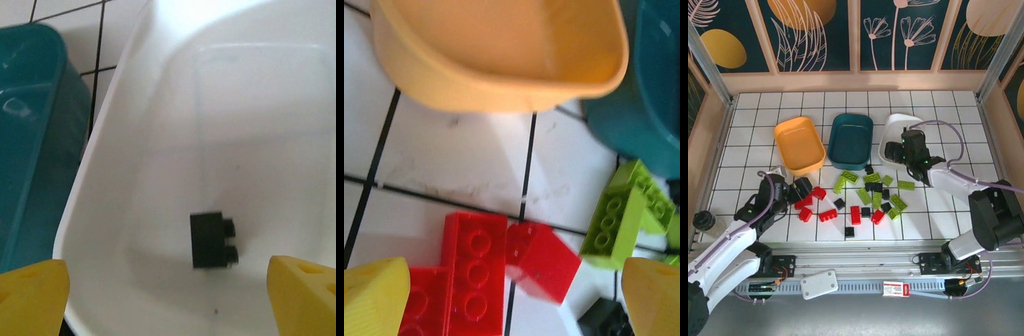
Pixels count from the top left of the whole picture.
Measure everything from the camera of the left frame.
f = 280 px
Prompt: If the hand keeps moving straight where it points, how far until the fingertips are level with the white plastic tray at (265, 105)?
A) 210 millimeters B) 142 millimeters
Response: B)

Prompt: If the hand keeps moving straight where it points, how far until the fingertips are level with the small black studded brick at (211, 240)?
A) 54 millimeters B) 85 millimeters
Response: A)

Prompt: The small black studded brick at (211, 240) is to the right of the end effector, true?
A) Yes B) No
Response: A)

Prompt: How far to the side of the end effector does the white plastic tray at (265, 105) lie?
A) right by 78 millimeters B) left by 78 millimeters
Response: A)

